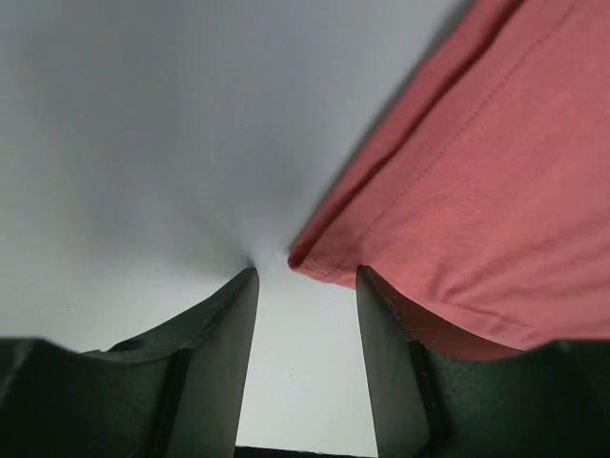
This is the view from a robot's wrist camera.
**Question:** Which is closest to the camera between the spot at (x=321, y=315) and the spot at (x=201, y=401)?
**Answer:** spot at (x=201, y=401)

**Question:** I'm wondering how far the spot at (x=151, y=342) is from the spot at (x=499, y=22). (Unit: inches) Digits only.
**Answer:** 5.0

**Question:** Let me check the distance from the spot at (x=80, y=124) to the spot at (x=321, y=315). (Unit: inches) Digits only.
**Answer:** 4.8

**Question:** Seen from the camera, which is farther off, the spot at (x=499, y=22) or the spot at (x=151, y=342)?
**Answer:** spot at (x=499, y=22)

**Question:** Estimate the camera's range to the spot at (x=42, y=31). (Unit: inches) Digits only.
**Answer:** 3.5

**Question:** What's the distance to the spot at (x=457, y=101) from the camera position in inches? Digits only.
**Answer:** 4.6

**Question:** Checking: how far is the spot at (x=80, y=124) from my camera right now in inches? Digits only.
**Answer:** 4.1

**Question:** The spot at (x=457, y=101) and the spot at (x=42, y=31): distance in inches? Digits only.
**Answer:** 4.6

